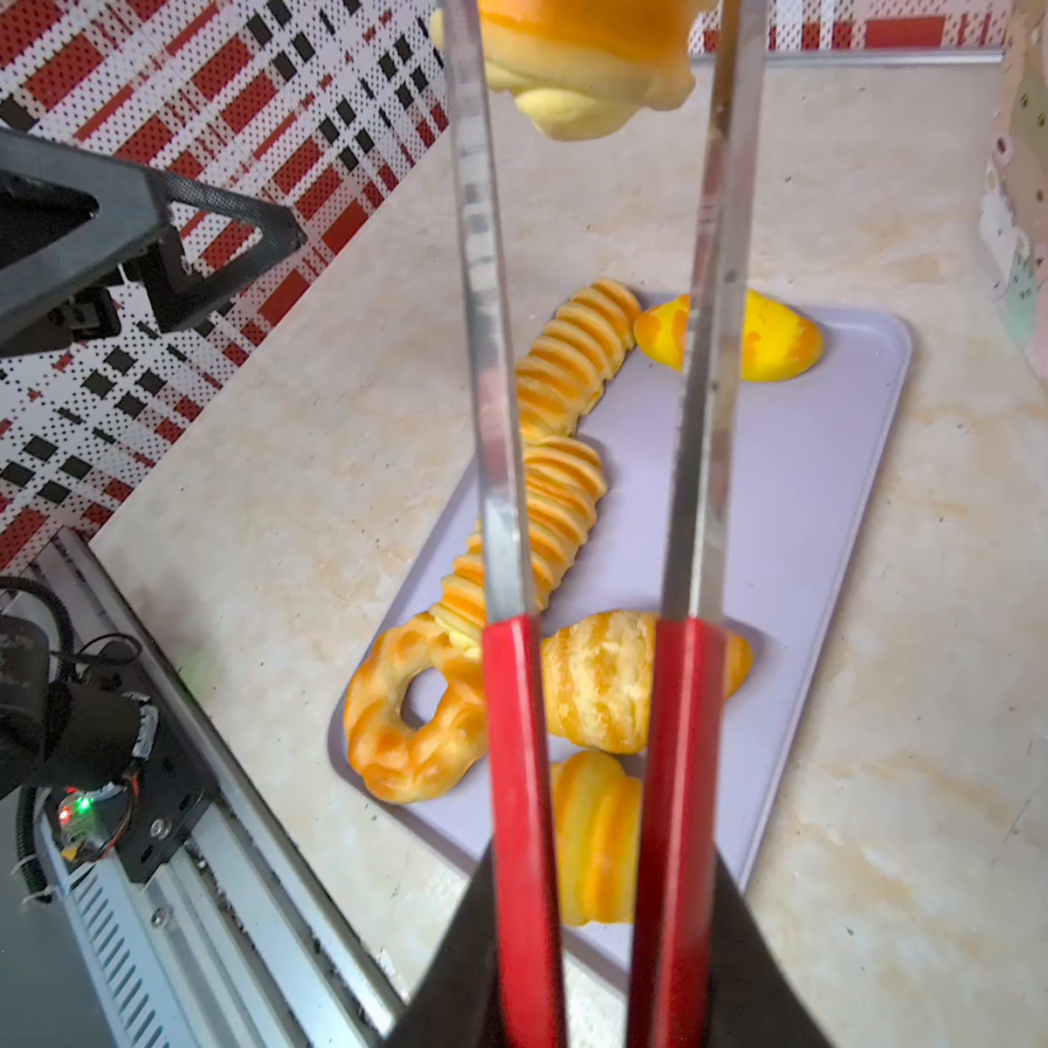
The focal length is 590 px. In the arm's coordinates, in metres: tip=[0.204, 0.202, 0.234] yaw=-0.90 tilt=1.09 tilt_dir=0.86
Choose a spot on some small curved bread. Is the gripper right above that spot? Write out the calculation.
Small curved bread: pixel (600, 657)
Where the gripper would land: (757, 898)
Error right in the image ≈ -0.055 m
Error up in the image ≈ 0.095 m
Image right, in the arm's axes = (cos(yaw), sin(yaw)) = (cos(-0.90), sin(-0.90)) = (0.622, -0.783)
Image up, in the arm's axes = (-sin(yaw), cos(yaw)) = (0.783, 0.622)
Move = error right · image right + error up · image up = -0.055 · (0.622, -0.783) + 0.095 · (0.783, 0.622) = (0.040, 0.102) m
Goal = tip + move = (0.204, 0.202) + (0.040, 0.102) = (0.244, 0.304) m
Length of the move = √(0.040² + 0.102²) = 0.110 m
Lined up (within 0.02 m)? 0.110 ≥ 0.02, so no
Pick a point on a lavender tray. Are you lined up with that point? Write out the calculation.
Lavender tray: pixel (816, 420)
Where the gripper would land: (757, 898)
Error right in the image ≈ 0.074 m
Error up in the image ≈ 0.235 m
Image right, in the arm's axes = (cos(yaw), sin(yaw)) = (cos(-0.90), sin(-0.90)) = (0.622, -0.783)
Image up, in the arm's axes = (-sin(yaw), cos(yaw)) = (0.783, 0.622)
Move = error right · image right + error up · image up = 0.074 · (0.622, -0.783) + 0.235 · (0.783, 0.622) = (0.230, 0.088) m
Goal = tip + move = (0.204, 0.202) + (0.230, 0.088) = (0.434, 0.290) m
Length of the move = √(0.230² + 0.088²) = 0.246 m
Lined up (within 0.02 m)? 0.246 ≥ 0.02, so no
